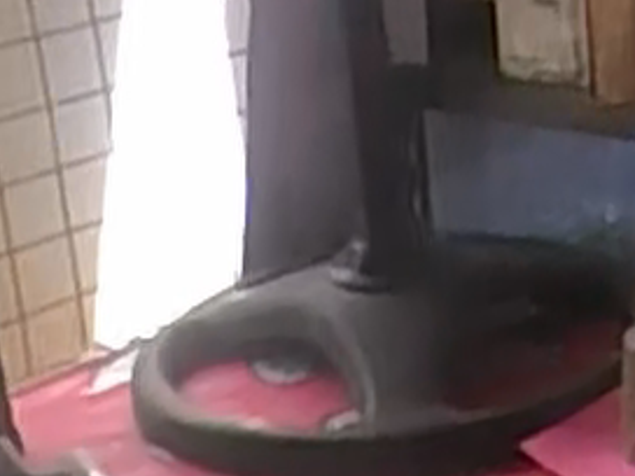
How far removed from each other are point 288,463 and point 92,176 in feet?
1.190

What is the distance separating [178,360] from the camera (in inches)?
51.13

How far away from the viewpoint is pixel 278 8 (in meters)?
1.467

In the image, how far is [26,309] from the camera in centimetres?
137.0

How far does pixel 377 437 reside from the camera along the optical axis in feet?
3.622

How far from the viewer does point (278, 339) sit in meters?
1.264

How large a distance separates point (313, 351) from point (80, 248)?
0.788 feet

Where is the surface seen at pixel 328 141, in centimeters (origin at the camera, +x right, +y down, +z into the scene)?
(1.0, -9.0, 156.2)

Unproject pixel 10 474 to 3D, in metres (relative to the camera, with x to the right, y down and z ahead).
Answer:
(-0.201, 0.155, 1.127)

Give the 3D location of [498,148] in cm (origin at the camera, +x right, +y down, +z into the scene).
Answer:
(16.8, -8.3, 154.8)

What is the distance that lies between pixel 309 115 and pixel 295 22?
10.7cm

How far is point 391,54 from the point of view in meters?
1.461

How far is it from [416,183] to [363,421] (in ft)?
1.315

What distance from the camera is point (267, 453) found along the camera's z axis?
1.136 m

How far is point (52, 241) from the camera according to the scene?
136.5cm

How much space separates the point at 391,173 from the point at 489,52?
19.2 cm

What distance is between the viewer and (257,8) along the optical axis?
57.70 inches
